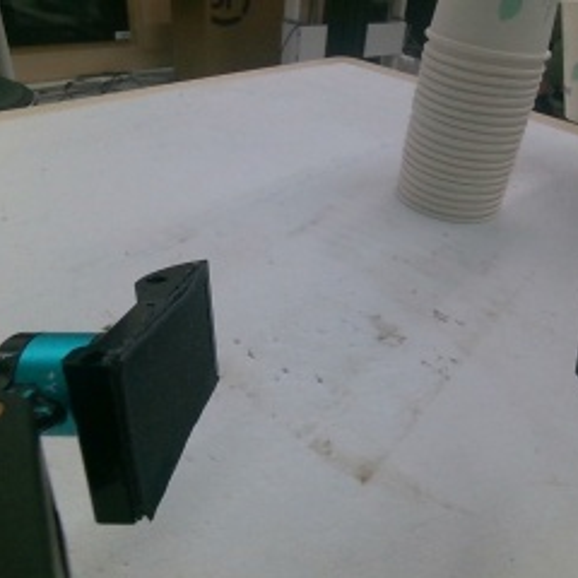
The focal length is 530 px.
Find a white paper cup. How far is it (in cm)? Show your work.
Position in the image: (499, 25)
Opposite edges: (432, 26), (552, 26)
Span in pixels = 552 - 432 = 120 px
Physical span ~ 6.4 cm
Depth = focal length * physical span / span in pixels = 530 * 6.4 / 120 = 28.3 cm
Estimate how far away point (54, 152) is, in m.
0.340
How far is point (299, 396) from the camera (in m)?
0.198
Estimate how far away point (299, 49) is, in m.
2.159
